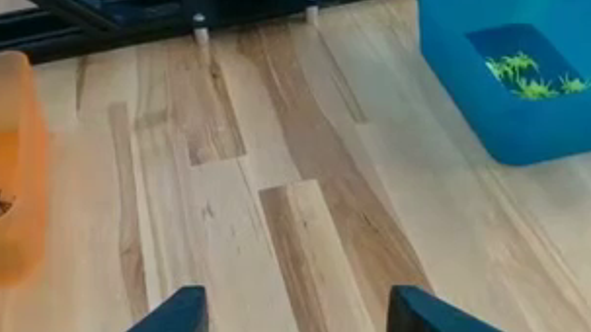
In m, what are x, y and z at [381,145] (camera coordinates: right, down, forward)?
(0.065, -0.015, 0.491)

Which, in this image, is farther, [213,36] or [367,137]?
[213,36]

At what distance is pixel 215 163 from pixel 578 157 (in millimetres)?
267

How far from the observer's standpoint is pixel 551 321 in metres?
0.377

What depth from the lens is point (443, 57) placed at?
52.2 centimetres

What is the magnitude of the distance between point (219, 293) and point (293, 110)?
18.5 centimetres

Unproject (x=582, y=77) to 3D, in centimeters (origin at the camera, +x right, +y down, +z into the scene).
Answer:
(23.2, -7.1, 53.4)

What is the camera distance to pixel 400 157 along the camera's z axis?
482 mm

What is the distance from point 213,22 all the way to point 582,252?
36.8cm

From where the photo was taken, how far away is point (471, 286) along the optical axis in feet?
1.302

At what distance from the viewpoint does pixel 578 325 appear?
37.5cm

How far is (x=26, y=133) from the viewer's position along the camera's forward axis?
42.7 cm

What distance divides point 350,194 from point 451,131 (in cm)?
10.2

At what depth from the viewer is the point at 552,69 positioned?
54.2 centimetres

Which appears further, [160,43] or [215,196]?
[160,43]

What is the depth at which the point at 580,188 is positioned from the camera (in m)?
0.452

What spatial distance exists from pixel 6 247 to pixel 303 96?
0.873ft

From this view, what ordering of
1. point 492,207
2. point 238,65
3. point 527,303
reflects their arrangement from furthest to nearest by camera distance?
point 238,65, point 492,207, point 527,303

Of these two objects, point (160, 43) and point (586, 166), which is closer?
point (586, 166)

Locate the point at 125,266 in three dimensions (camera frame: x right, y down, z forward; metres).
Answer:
(-0.115, 0.068, 0.418)

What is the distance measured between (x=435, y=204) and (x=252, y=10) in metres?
0.267

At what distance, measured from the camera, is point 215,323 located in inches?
15.13

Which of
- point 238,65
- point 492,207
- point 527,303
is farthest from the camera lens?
point 238,65
